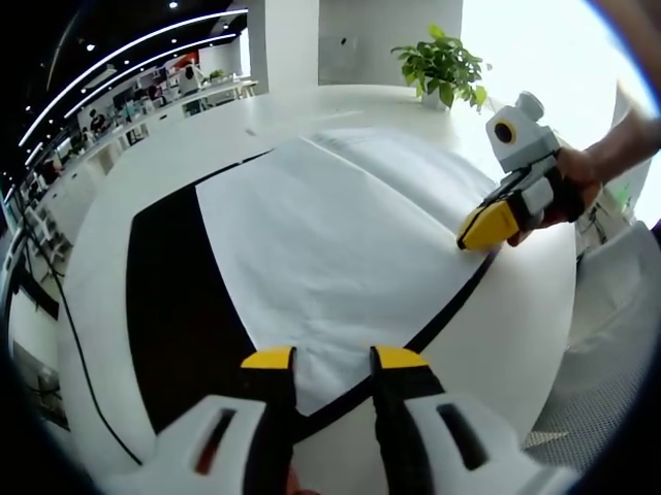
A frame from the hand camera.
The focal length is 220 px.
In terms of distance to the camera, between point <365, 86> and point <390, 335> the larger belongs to point <365, 86>.
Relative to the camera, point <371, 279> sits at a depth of 15.2 centimeters.
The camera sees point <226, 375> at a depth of 10.6 centimeters.
